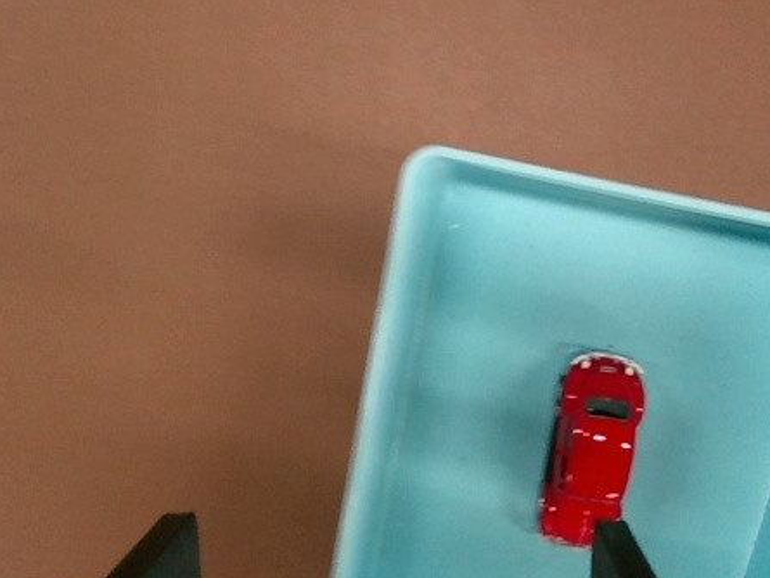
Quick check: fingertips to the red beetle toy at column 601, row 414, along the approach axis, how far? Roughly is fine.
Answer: About 19cm.
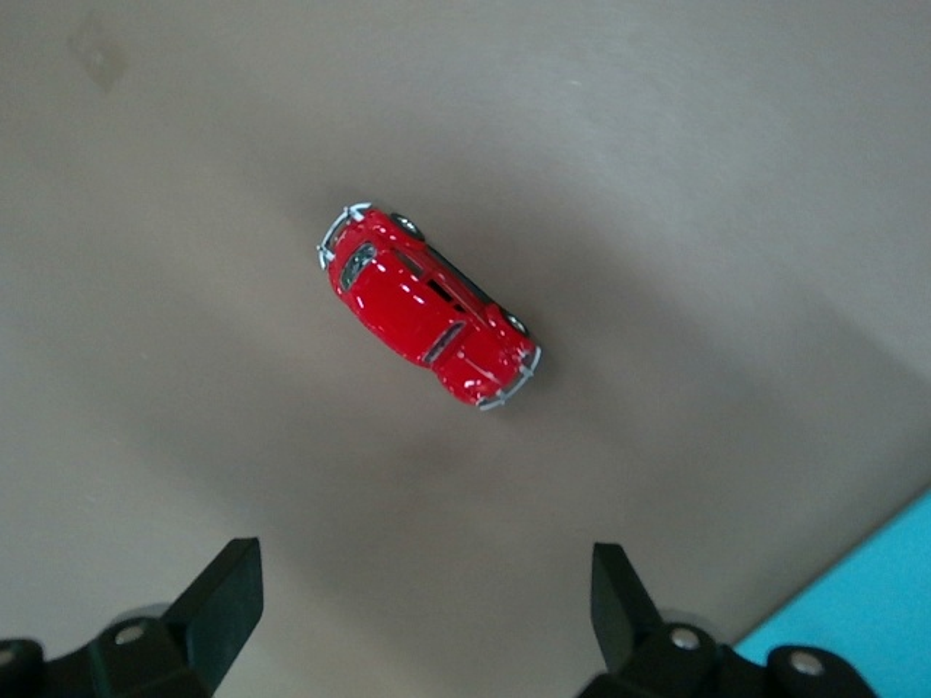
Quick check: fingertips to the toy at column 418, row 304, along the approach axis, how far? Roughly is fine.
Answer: About 9cm.
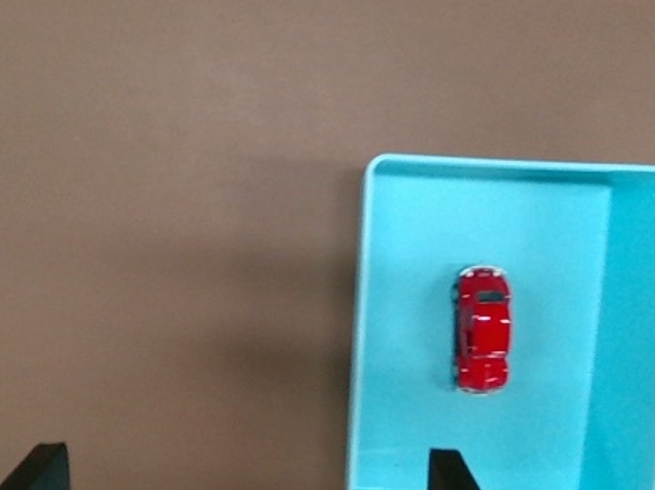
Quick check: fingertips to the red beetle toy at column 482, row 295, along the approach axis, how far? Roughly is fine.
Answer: About 35cm.
